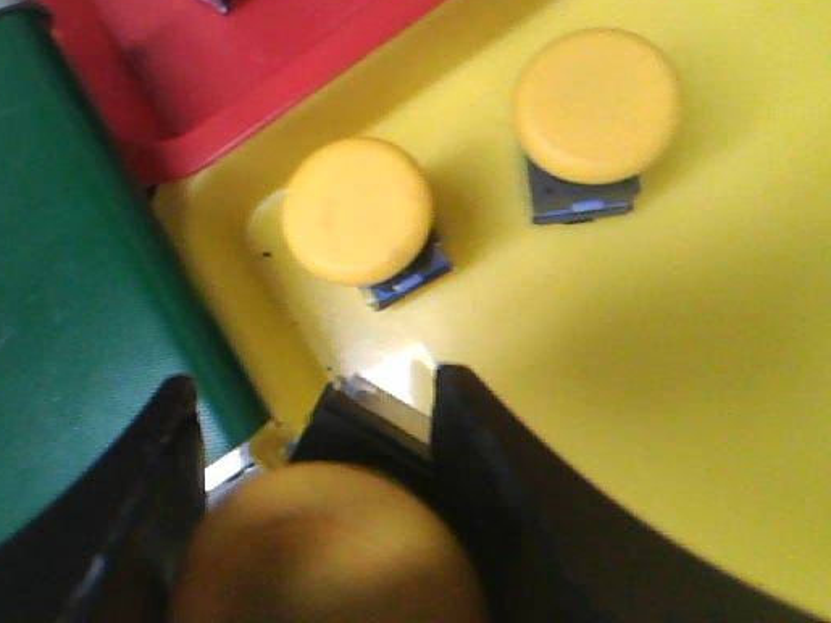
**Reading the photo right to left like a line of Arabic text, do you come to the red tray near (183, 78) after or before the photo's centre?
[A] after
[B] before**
A

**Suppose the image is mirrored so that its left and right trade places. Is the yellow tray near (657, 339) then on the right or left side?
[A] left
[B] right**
A

